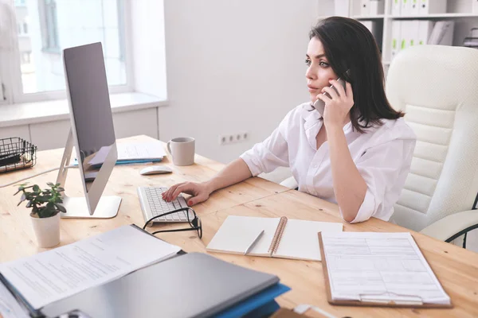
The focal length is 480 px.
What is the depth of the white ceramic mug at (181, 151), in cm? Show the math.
Endpoints: (181, 137), (181, 166)
Actual size ≈ 10.6 cm
Size in pixels = 166 - 137 = 29 px
Distance = focal length × actual size / size in pixels = 480 × 10.6 / 29 = 175.4 cm
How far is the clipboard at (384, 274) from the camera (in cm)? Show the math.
Endpoints: (326, 292), (448, 295)
Actual size ≈ 22.0 cm
Size in pixels = √((448 - 326)² + (295 - 292)²) = 122 px
Distance = focal length × actual size / size in pixels = 480 × 22.0 / 122 = 86.6 cm
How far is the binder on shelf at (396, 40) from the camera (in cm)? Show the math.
Endpoints: (394, 20), (393, 57)
Actual size ≈ 24.5 cm
Size in pixels = √((394 - 393)² + (57 - 20)²) = 37 px
Distance = focal length × actual size / size in pixels = 480 × 24.5 / 37 = 317.8 cm
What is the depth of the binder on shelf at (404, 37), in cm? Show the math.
Endpoints: (404, 20), (403, 49)
Actual size ≈ 18.2 cm
Size in pixels = √((404 - 403)² + (49 - 20)²) = 29 px
Distance = focal length × actual size / size in pixels = 480 × 18.2 / 29 = 301.2 cm
